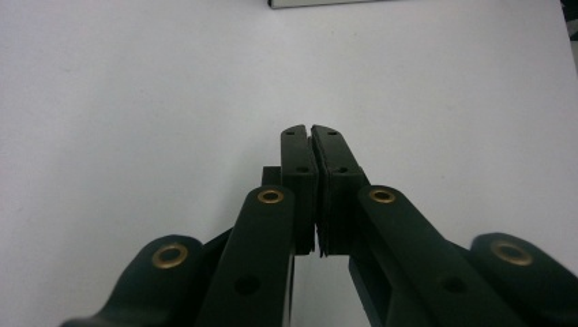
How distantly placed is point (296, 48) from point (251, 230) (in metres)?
0.119

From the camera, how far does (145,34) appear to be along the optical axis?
0.143m

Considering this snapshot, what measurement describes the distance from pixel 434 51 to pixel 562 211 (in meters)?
0.104

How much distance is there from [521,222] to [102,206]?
179 mm

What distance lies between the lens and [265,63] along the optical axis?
14.7 cm

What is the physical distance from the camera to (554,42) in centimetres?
18.9

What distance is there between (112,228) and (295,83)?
0.100 m

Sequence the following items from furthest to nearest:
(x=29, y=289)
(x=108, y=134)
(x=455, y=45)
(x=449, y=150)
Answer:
(x=455, y=45) → (x=449, y=150) → (x=108, y=134) → (x=29, y=289)

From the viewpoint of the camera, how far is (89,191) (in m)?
0.112

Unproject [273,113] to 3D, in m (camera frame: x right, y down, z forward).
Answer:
(-0.007, -0.023, 0.137)

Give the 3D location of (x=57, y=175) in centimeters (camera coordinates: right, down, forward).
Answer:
(-8.8, 0.5, 11.2)

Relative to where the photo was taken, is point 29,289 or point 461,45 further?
point 461,45

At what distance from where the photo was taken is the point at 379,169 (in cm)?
13.4

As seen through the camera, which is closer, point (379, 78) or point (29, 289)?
point (29, 289)

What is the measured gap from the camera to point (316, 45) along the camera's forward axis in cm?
15.7

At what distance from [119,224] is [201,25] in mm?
104

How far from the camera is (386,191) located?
0.076 meters

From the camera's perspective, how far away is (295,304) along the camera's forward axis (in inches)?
4.20

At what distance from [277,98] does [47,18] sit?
0.115 meters

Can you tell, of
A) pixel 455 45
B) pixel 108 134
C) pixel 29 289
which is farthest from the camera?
pixel 455 45

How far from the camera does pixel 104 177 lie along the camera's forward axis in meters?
0.115

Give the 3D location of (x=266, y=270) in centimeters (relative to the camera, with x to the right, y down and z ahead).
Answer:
(-0.4, 1.9, 5.2)
